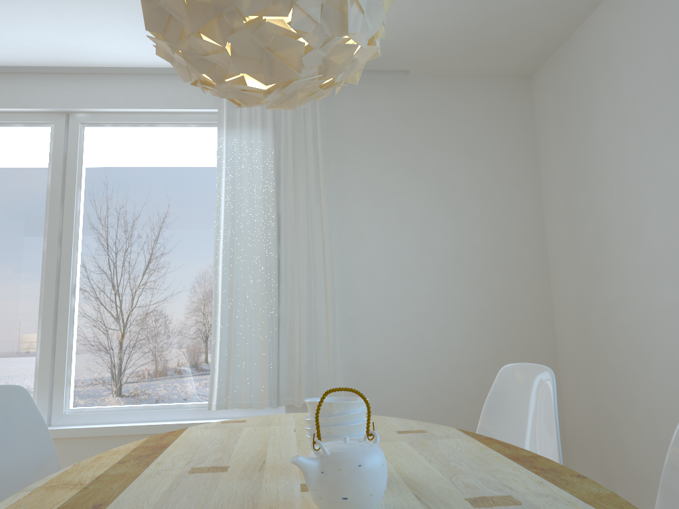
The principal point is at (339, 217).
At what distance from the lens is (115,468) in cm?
144

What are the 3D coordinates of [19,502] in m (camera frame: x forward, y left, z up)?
(1.16, 0.63, -0.56)

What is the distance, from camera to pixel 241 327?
3.44 meters

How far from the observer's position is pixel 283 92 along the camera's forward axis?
140 centimetres

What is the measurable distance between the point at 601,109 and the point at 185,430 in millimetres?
2586

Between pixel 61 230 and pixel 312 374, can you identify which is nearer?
pixel 312 374

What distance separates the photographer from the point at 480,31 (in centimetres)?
337

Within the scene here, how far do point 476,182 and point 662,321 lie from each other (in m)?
1.49

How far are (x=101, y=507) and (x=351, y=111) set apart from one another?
3.07 meters

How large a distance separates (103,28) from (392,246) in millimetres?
2098

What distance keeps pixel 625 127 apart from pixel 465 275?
1.30 metres

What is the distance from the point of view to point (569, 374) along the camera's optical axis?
3.52 m

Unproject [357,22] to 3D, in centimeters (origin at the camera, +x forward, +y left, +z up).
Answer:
(132, -4, 44)

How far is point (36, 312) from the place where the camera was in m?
3.54

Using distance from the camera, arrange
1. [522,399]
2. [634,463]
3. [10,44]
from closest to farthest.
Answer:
[522,399] < [634,463] < [10,44]

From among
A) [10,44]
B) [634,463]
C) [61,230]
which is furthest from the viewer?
[61,230]

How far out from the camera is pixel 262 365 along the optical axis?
11.1ft

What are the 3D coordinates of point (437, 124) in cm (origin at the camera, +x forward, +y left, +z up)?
(390, -65, 62)

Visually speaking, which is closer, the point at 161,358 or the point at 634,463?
the point at 634,463

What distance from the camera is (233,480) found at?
1.28 metres

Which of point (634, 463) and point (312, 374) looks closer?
point (634, 463)

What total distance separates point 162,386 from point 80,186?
135 centimetres

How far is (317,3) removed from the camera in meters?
1.24
